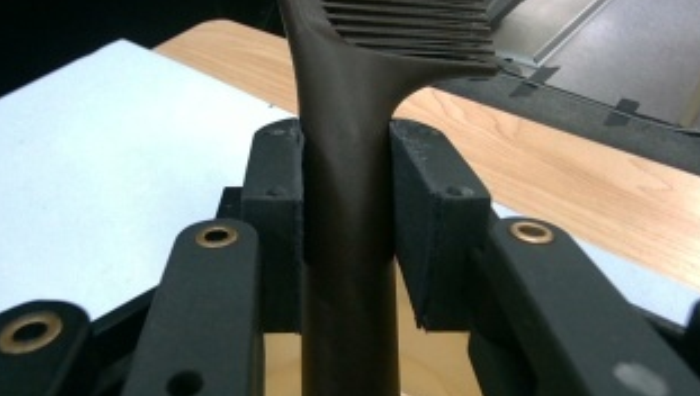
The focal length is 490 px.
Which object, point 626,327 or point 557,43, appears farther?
point 557,43

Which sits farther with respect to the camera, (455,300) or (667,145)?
(667,145)

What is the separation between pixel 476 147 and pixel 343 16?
0.243 meters

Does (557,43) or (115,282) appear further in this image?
(557,43)

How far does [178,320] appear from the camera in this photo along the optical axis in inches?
2.15

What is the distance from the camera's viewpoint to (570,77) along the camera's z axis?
1.557 metres

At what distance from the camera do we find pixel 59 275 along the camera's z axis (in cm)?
24.5

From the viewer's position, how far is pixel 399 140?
0.095 meters

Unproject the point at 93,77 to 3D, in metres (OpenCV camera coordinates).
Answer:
(-0.210, -0.099, 0.380)

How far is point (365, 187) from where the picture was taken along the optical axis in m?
0.095

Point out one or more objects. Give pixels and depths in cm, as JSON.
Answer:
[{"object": "comb handle", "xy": [345, 230], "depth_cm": 9.3}]

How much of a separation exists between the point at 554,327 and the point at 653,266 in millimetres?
235

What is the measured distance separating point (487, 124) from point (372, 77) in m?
0.260

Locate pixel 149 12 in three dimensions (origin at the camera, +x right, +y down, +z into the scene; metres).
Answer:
(-0.440, -0.408, 1.022)

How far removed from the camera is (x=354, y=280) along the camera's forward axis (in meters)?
0.091

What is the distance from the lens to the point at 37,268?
249 mm

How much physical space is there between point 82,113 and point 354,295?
13.13 inches

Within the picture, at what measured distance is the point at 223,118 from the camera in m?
0.332
